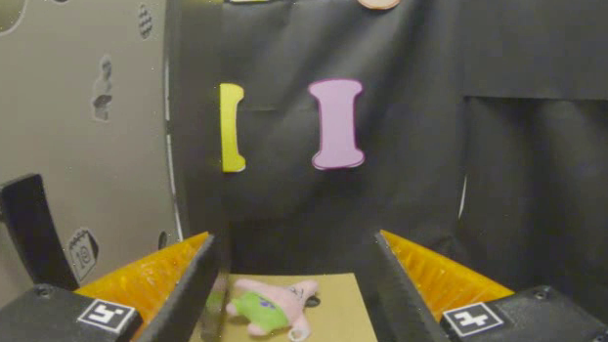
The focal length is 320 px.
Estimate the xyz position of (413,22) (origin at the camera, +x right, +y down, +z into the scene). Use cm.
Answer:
(35.6, -52.2, 86.6)

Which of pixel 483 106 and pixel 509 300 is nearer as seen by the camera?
pixel 509 300

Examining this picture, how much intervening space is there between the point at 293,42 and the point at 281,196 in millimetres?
548

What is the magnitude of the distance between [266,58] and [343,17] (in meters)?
0.280

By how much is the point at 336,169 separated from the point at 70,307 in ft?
3.093

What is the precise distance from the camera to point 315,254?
3.550 ft

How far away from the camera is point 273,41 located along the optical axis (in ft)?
2.906

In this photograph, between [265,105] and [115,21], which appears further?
[265,105]

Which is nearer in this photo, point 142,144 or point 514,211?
point 142,144

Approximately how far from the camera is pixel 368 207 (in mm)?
1039

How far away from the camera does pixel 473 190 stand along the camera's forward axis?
93.3 centimetres

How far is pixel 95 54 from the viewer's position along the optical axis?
224 mm

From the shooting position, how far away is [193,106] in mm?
467

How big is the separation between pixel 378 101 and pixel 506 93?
38.9 centimetres

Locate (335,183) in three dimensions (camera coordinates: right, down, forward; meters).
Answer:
(0.100, 0.046, 1.009)

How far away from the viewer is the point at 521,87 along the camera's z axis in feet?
2.142

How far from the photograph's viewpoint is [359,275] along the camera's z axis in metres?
1.120

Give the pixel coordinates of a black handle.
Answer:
(27, 231)
